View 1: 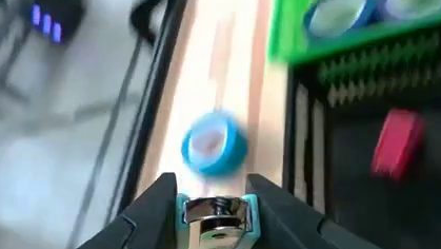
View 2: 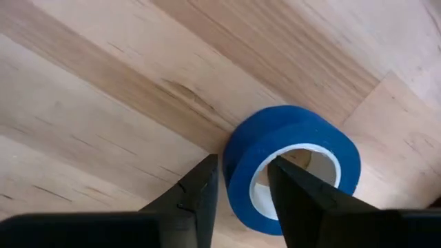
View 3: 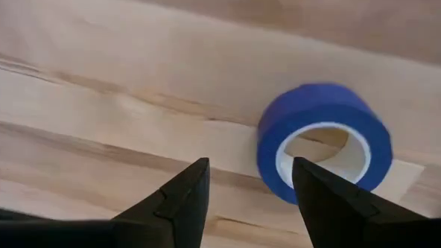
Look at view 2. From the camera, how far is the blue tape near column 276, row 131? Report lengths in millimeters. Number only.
90
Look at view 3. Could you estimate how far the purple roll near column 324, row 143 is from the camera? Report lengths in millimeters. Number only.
134
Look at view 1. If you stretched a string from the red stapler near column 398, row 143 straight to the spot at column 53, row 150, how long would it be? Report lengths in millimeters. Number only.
2447
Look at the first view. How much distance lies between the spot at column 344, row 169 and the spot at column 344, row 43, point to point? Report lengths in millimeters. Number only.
89
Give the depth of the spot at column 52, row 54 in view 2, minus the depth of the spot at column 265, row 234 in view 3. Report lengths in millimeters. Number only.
-103
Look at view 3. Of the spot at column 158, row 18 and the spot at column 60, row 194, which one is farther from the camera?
spot at column 60, row 194
